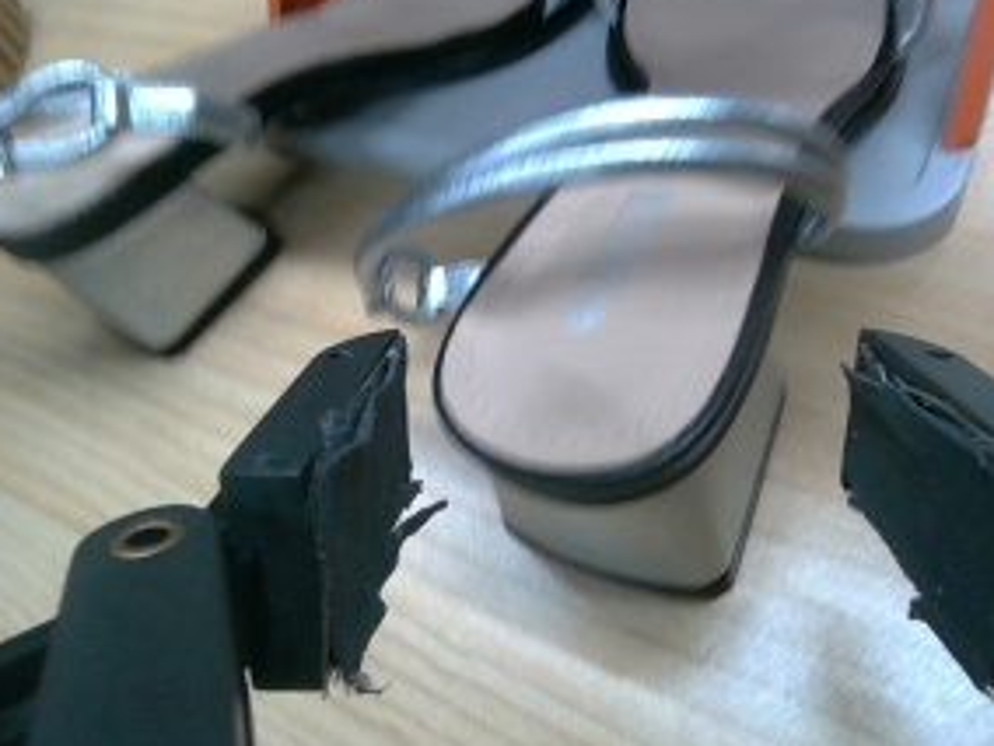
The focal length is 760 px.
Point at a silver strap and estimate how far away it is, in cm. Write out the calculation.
Location: (47, 120)
Endpoints: (47, 67), (62, 164)
Apparent size = √((62 − 47)² + (164 − 67)²) = 98 px
Actual size ≈ 2.3 cm
Distance = focal length × actual size ÷ apparent size = 760 × 2.3 ÷ 98 = 17.8 cm
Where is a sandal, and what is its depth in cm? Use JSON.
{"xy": [148, 246], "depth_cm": 21.4}
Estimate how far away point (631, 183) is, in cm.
14.6
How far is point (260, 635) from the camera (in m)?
0.072
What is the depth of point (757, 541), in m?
0.151
